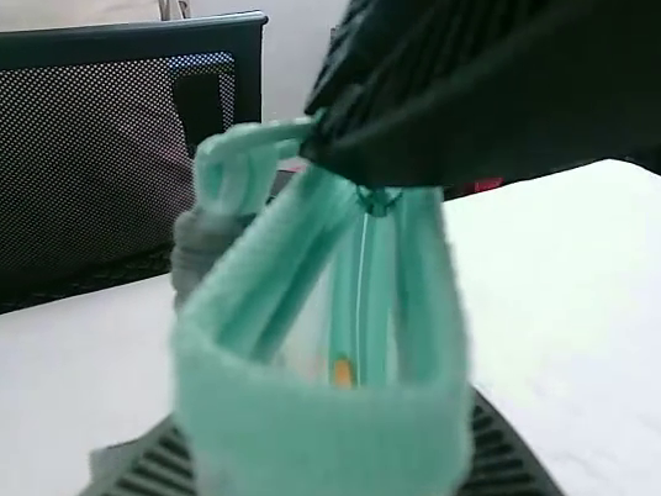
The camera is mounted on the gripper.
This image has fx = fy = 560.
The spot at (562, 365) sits 334 mm from the camera.
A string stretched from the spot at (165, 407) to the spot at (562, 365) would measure 243 mm.
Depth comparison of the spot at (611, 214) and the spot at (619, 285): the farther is the spot at (611, 214).
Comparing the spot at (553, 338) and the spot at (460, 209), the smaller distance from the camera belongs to the spot at (553, 338).
